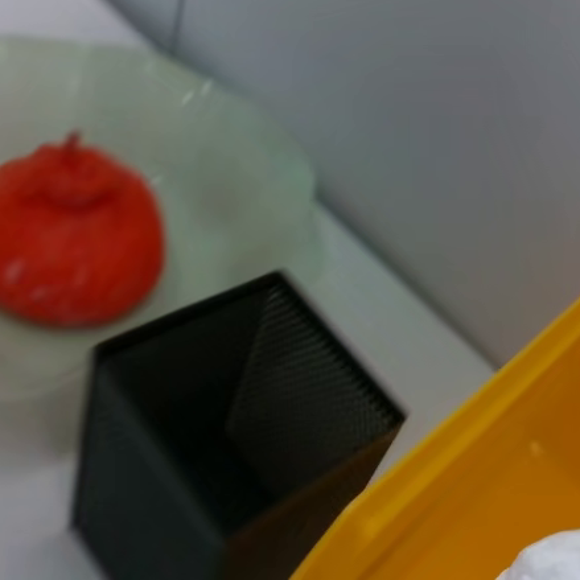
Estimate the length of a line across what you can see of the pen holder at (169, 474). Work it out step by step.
Real span ≈ 12.2 cm
Edge pixels: (90, 551), (336, 337)
Span in the image = √((336 − 90)² + (551 − 337)²) = 326 px
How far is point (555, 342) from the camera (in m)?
0.30
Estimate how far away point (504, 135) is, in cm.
40.6
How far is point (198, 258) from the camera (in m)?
0.41
